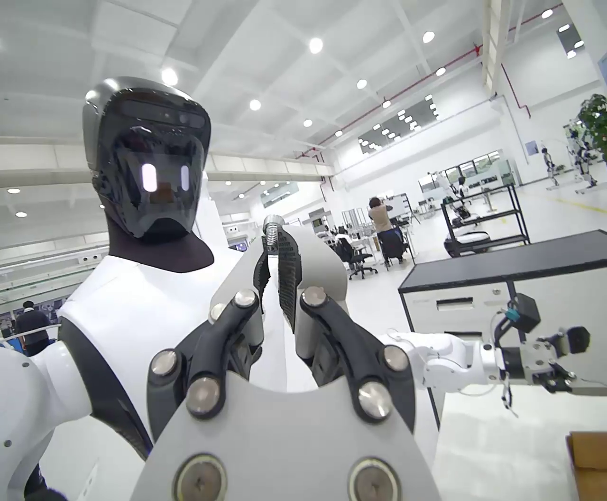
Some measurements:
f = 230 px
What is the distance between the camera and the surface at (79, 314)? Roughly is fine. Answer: 25 centimetres
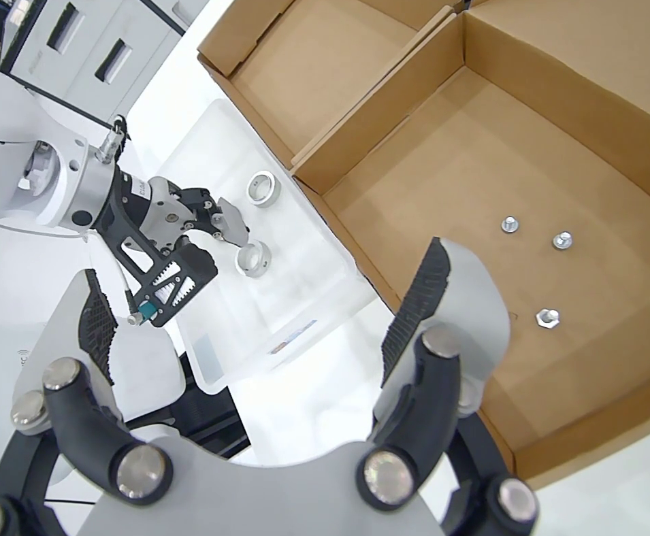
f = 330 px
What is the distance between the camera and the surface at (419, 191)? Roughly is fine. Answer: 35 centimetres
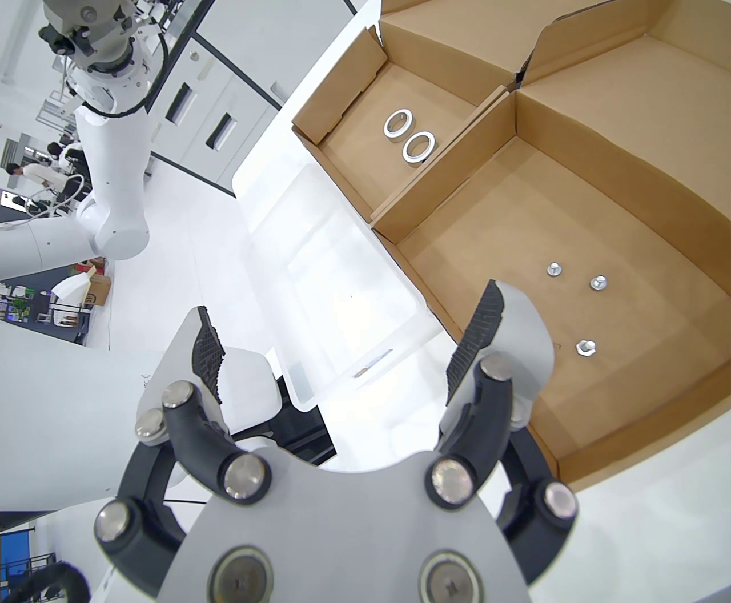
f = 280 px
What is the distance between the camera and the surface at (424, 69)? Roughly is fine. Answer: 42 centimetres
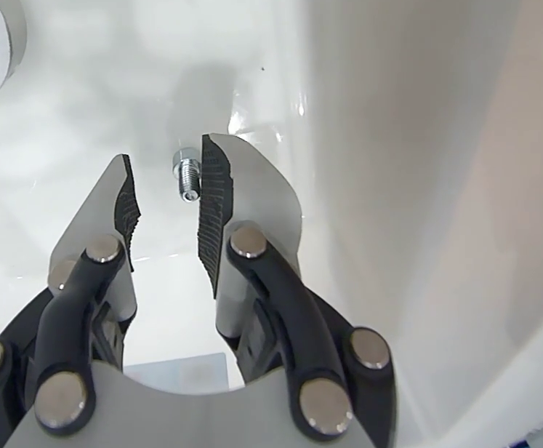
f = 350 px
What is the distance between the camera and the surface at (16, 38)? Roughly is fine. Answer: 8 centimetres
